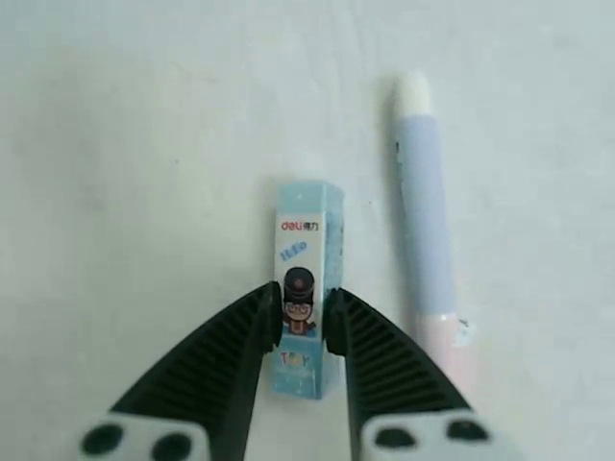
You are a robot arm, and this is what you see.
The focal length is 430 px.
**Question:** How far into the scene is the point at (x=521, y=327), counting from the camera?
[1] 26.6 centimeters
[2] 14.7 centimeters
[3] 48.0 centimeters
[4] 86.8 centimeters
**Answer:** 2

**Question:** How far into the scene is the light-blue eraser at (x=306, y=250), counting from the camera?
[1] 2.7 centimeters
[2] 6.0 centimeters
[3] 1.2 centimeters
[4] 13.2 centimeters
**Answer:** 4

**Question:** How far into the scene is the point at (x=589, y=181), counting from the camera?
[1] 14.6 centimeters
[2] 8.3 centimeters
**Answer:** 1

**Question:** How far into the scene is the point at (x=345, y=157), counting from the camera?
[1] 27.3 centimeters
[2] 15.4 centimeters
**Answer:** 2

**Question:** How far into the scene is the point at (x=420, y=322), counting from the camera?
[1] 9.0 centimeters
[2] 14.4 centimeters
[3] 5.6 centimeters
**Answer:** 2

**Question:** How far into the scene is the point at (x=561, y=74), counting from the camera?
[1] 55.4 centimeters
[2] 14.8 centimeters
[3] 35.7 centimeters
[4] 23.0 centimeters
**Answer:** 2

